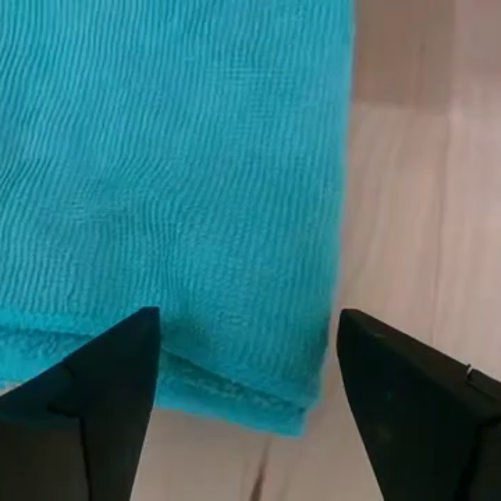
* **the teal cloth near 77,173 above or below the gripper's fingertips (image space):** above
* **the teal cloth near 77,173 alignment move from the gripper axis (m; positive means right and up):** -0.048, 0.033
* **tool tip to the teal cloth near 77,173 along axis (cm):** 3.3
